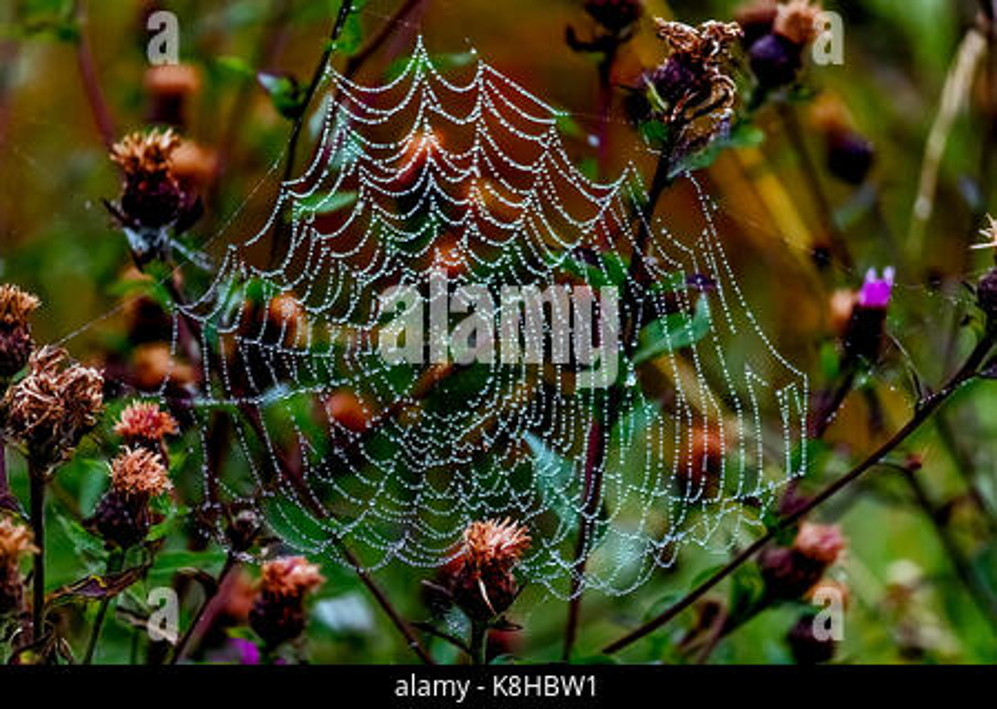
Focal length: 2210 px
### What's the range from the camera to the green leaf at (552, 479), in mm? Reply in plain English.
In camera coordinates, the green leaf at (552, 479) has a depth of 688 mm.

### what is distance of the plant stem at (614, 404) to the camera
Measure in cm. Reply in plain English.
The plant stem at (614, 404) appears at a camera distance of 67.7 cm.

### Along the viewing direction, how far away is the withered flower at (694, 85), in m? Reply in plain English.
The distance between the lens and the withered flower at (694, 85) is 0.643 m.

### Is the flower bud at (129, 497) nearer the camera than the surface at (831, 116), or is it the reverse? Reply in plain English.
When the flower bud at (129, 497) and the surface at (831, 116) are compared by distance to the camera, the closer is the flower bud at (129, 497).

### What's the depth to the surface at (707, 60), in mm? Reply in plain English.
The estimated depth of the surface at (707, 60) from the camera is 641 mm.

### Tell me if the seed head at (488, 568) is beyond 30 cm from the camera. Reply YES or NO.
YES

